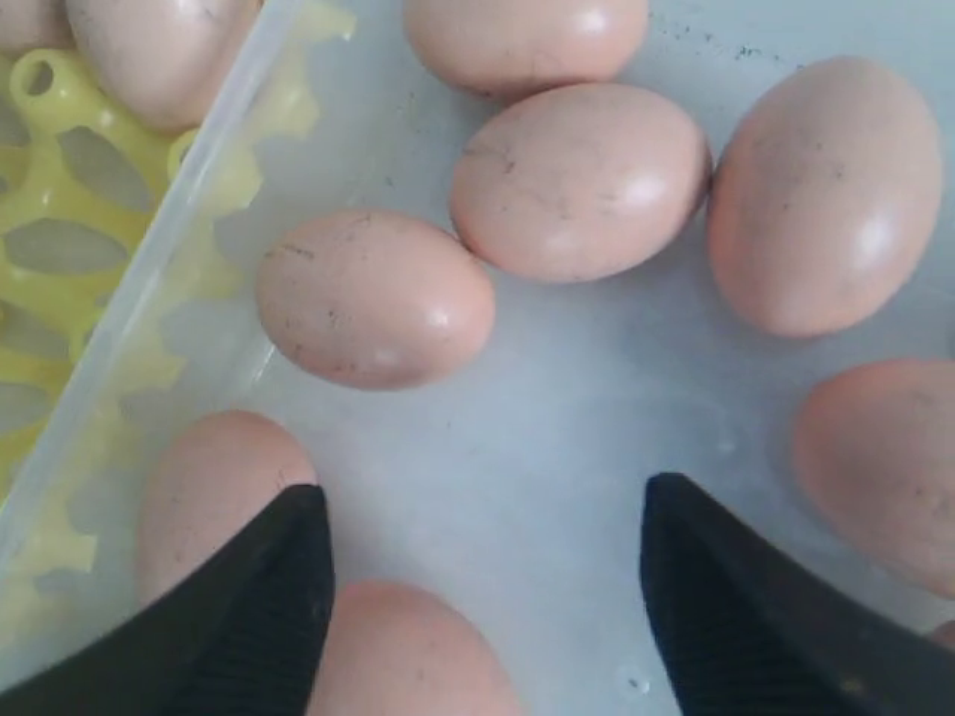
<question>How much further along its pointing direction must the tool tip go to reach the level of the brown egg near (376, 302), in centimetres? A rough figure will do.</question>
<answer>5 cm</answer>
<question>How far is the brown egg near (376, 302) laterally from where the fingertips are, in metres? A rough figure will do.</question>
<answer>left 0.02 m</answer>
